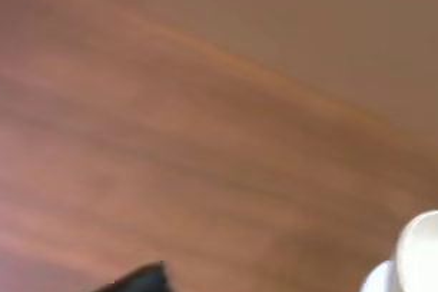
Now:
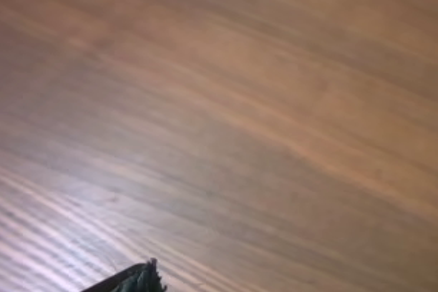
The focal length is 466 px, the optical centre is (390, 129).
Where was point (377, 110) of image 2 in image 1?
[173, 207]
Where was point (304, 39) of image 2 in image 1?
[86, 134]
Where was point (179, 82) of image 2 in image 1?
out of view
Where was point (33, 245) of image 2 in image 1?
out of view
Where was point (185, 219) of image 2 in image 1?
out of view
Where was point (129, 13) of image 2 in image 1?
out of view
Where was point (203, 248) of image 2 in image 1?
out of view
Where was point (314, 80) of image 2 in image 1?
[97, 180]
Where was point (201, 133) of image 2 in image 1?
out of view
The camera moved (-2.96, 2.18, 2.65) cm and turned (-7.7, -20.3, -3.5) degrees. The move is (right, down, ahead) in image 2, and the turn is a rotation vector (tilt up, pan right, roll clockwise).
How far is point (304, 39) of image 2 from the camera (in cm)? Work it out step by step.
Match in image 1: (86, 134)
Lens distortion: small
Without the rotation = (86, 134) rotated by (7.7, 20.3, 3.5) degrees = (284, 63)
Disparity in y = 63 - 39 = 24 px
Pixels from centre = 63 - 129 = -66 px
Depth = (focal length · move down - pixels from centre · move ahead) / disparity = (466 · 2.18 - (-66) · 2.65) / 24 = (1015.88 - (-174.9)) / 24 = 1190.78 / 24 = 49.6 cm
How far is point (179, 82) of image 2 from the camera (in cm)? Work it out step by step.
Match in image 1: out of view, so can't triangulate
Depth ≈ 43.2 cm
